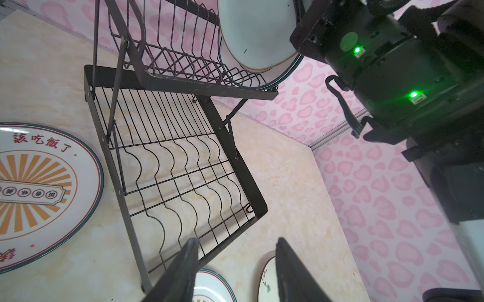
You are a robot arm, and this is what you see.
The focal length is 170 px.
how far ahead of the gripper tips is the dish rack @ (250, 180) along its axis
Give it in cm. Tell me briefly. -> 30.9 cm along the approach axis.
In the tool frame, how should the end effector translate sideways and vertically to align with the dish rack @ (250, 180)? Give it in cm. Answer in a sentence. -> Move the gripper 3.7 cm right and 18.3 cm down.
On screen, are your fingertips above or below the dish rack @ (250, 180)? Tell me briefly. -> In the picture, the fingertips are below the dish rack @ (250, 180).
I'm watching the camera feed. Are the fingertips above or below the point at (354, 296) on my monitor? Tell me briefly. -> The fingertips appear above the point at (354, 296) in the picture.
